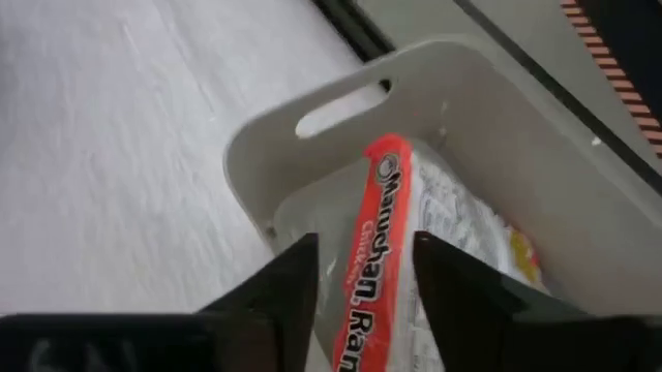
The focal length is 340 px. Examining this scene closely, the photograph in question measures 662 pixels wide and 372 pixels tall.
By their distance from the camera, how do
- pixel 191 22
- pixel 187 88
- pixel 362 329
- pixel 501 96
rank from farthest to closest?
pixel 191 22
pixel 187 88
pixel 501 96
pixel 362 329

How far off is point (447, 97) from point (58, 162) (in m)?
0.249

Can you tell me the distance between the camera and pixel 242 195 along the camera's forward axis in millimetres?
147

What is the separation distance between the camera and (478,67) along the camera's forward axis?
166 mm

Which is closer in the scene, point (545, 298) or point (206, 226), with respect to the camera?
point (545, 298)

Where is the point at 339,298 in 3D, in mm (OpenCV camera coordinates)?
(4, 63, 192)

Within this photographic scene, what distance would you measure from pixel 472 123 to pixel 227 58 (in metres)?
0.187

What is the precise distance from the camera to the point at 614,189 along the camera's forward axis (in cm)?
13.7

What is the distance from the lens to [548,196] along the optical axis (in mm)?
166

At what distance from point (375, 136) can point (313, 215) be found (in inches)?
2.46

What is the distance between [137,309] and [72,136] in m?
0.130

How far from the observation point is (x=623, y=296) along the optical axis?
15.4cm

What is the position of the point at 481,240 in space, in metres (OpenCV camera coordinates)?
(0.065, 0.023, 0.145)

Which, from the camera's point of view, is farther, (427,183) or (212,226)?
(212,226)

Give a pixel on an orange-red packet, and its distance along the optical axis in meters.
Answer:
(378, 257), 0.120 meters

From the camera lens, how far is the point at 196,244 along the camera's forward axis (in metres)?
0.199

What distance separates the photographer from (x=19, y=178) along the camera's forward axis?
0.211m

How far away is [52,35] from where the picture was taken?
0.852 feet
